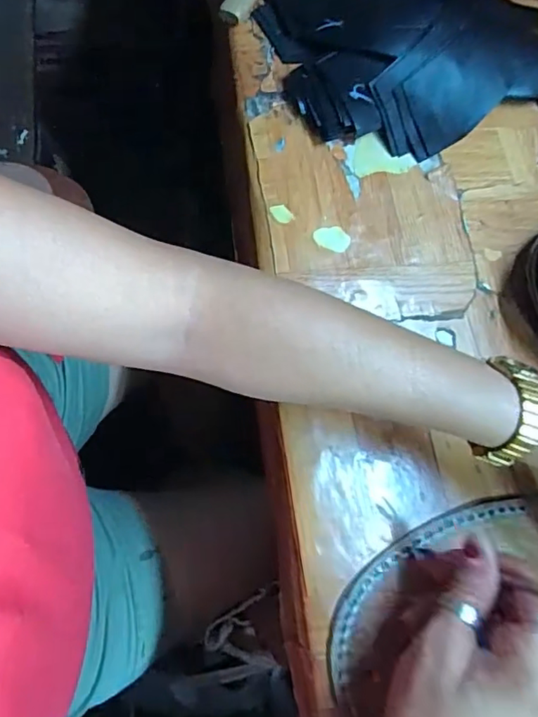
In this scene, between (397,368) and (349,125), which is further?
(349,125)

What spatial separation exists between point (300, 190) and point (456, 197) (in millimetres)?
127

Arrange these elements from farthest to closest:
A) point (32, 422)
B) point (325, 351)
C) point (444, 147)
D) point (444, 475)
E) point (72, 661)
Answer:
point (444, 147)
point (444, 475)
point (72, 661)
point (325, 351)
point (32, 422)

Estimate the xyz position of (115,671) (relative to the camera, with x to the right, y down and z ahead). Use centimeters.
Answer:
(-13.6, 25.3, 50.3)

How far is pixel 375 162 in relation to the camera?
0.435m

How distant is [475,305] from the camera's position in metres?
0.435

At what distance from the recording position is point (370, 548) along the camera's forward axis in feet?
1.263

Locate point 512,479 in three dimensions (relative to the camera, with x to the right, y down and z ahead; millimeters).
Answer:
(155, 70, 415)

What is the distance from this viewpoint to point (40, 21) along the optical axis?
818 millimetres

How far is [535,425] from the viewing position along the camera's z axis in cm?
30.4

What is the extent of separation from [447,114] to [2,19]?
832mm

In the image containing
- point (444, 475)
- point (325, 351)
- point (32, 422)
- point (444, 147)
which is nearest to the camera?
point (32, 422)

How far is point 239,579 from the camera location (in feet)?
1.860

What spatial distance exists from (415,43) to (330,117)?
104 millimetres

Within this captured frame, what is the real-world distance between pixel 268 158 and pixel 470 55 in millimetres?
205

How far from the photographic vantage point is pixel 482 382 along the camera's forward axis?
1.010ft

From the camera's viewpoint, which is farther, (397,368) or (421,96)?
(421,96)

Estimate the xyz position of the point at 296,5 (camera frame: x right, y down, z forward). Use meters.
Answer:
(0.029, -0.334, 0.449)

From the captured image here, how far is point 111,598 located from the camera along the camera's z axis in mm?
506

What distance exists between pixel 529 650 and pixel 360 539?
9.9cm

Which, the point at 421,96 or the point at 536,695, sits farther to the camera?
the point at 421,96

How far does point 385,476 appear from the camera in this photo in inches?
15.55

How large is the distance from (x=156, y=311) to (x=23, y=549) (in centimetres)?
12.7
